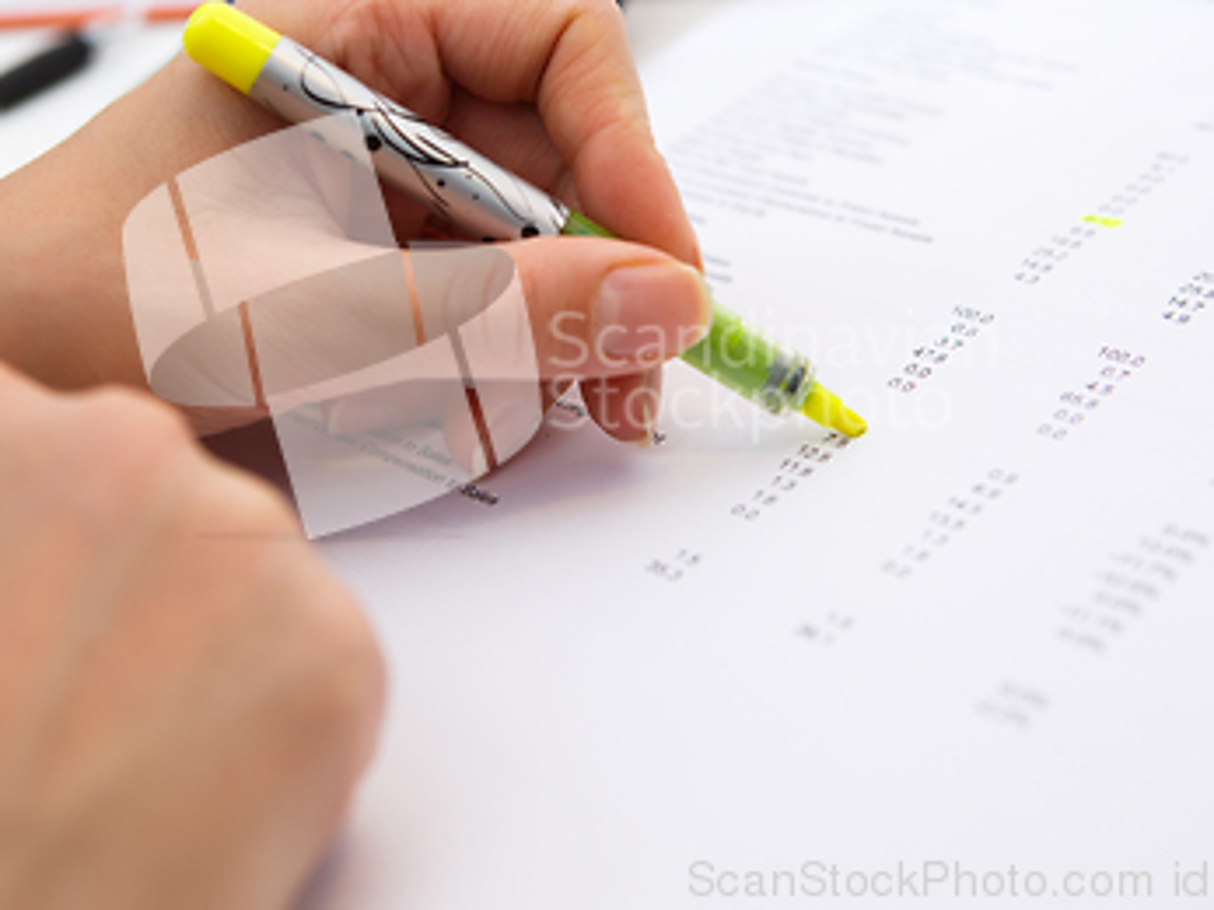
Prompt: How far away does the pen at (481,194) sit from the point where this was shot? Use centimeters. Format: JSON
Response: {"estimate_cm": 29.8}

Prompt: How far away does the spot at pixel (666,477) sit from the point where this was shot? Use centimeters. Format: JSON
Response: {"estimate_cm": 28.9}

Prompt: How far away does the spot at pixel (659,666) sit from the point where this was shot? Use centimeters. Format: JSON
Response: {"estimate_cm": 25.4}

Prompt: How far away does the spot at pixel (498,551) sit from the point where this was shot? Use centimeters. Format: JSON
Response: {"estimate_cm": 27.9}

Prompt: How far away does the spot at pixel (467,677) sit from the point where this was shot? Use centimeters. Format: JSON
Response: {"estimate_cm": 25.8}

